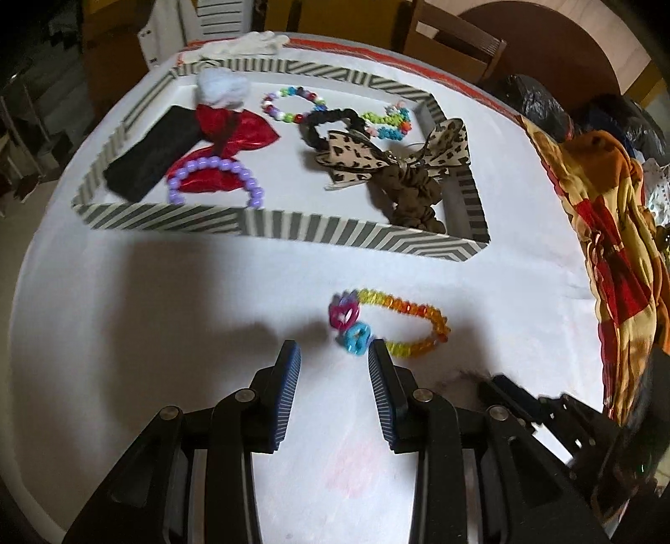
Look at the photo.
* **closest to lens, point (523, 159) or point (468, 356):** Point (468, 356).
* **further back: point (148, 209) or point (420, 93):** Point (420, 93).
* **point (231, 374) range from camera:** 14 cm.
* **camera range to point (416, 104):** 27 cm.
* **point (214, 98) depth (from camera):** 18 cm.
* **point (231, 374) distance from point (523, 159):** 53 cm.
